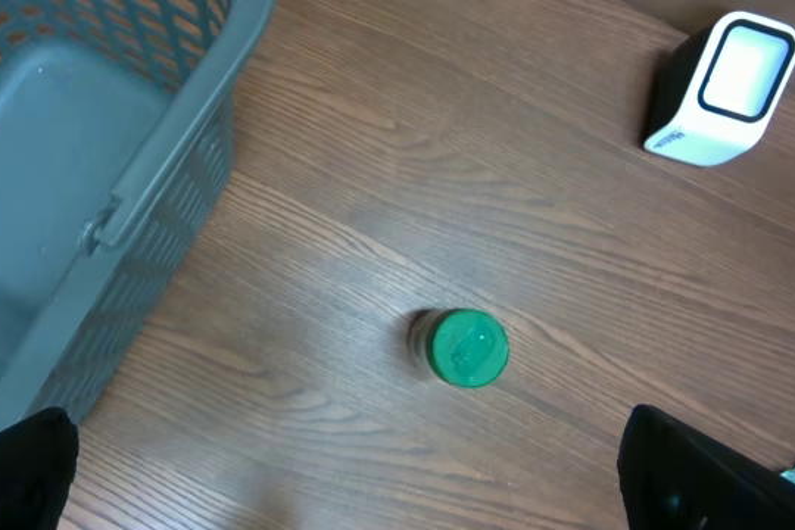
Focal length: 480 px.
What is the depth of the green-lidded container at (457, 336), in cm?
39.3
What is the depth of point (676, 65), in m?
0.50
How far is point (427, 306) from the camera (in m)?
0.48
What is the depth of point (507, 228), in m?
0.50
